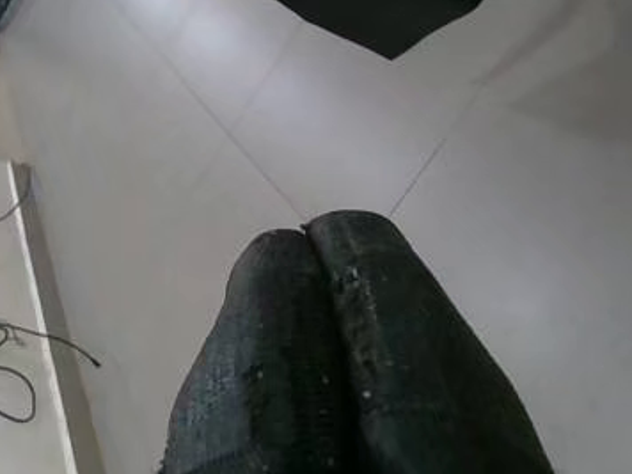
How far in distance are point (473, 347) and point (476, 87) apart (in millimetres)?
1012

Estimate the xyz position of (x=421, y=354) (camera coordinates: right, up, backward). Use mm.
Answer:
(10, -11, -68)

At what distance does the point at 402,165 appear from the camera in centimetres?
109.5

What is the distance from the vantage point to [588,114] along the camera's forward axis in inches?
35.33

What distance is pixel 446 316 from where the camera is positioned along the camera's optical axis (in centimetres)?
7.4

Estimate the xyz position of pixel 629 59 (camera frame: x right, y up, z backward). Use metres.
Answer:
(0.377, 0.215, -0.880)

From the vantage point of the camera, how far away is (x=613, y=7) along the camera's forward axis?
912mm

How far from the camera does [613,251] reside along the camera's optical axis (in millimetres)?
845

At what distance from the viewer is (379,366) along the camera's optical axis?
0.223 ft

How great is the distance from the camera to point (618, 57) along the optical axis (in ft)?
2.924

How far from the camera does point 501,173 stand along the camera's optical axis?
0.962 meters

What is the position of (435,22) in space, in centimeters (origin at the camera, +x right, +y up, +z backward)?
(13.0, 23.3, -77.7)

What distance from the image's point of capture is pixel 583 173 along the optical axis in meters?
0.887
